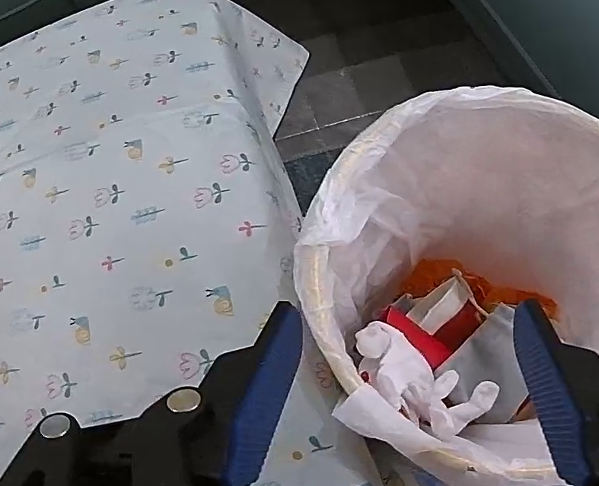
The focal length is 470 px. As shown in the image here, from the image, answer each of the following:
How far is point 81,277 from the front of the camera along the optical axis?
0.287 m

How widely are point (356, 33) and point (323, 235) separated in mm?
867

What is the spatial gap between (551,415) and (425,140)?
248 mm

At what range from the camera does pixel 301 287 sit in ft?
0.787

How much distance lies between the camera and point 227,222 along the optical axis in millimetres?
291

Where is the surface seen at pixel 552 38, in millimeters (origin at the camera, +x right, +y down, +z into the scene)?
(303, -250, 473)

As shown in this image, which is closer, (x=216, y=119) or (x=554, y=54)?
(x=216, y=119)

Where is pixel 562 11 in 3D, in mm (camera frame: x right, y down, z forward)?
(313, -283, 454)

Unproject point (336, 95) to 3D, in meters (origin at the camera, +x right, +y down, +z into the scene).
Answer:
(0.069, -0.292, 0.898)

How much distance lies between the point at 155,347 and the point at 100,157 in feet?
0.498

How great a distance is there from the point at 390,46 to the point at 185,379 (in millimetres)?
898

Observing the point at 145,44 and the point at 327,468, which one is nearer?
the point at 327,468

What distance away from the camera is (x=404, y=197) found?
33.5cm

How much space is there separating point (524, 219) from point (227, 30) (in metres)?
0.326

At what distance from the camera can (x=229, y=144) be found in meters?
0.318

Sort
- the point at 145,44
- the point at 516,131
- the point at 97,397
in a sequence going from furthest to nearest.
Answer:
1. the point at 145,44
2. the point at 516,131
3. the point at 97,397

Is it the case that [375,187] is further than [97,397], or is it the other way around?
[375,187]

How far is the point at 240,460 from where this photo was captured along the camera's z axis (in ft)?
0.251

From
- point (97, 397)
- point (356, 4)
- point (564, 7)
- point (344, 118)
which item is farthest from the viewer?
point (356, 4)

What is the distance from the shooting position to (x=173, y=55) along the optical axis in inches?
14.45

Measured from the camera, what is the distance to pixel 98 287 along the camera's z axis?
0.926 ft

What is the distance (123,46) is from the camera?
1.253 ft

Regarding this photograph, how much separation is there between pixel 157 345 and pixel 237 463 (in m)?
0.202
